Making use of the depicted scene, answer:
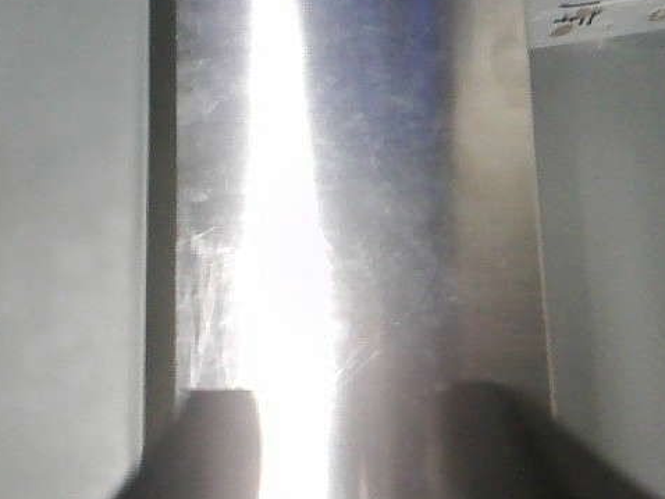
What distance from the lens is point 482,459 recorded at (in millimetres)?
97

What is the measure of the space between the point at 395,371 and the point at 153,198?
0.114 m

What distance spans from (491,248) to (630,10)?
0.946 meters

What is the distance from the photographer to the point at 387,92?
0.873ft

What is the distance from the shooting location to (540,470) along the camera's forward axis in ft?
0.310

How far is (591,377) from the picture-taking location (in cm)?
101.8

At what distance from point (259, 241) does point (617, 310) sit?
820 millimetres

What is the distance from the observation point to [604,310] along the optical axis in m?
0.972

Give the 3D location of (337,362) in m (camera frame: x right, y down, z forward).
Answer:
(0.002, 0.041, 0.252)

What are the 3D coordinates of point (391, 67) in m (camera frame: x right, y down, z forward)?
(0.023, -0.071, 0.267)

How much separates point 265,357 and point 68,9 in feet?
0.519

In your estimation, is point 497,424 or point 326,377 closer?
point 497,424

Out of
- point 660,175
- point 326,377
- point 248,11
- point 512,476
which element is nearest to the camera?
point 512,476

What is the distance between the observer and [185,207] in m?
0.261

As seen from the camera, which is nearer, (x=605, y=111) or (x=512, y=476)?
(x=512, y=476)

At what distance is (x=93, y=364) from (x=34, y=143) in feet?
0.294

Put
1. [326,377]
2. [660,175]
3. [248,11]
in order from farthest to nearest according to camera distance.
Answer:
[660,175], [248,11], [326,377]

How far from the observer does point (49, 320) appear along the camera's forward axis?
0.871ft

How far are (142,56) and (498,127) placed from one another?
140 mm

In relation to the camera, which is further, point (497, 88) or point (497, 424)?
point (497, 88)

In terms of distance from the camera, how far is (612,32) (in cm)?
109.0

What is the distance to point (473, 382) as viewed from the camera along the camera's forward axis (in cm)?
26.3

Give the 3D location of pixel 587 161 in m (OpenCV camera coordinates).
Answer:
(0.380, -0.131, 1.022)
